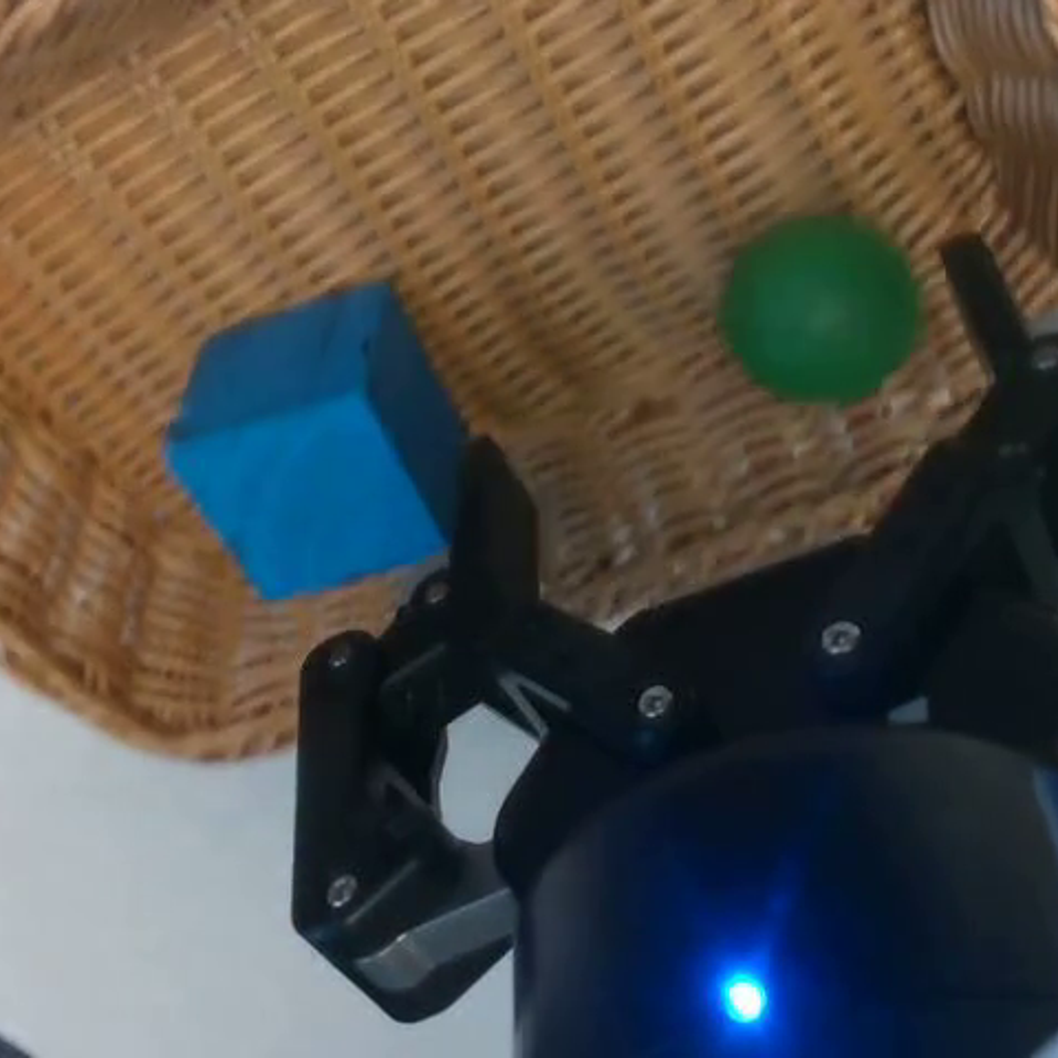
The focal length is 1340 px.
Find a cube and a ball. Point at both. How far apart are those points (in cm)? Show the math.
Cube: at (314, 439), depth ≈ 29.1 cm
Ball: at (818, 305), depth ≈ 29.3 cm
Difference across the image ≈ 11.4 cm
Depth difference = 29.3 − 29.1 = 0.2 cm
Straight-line distance = √(difference across the image² + depth difference²) = √(11.4² + 0.2²) = 11.4 cm
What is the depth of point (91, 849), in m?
0.501
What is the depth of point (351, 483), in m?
0.298
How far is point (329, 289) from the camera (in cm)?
32.7
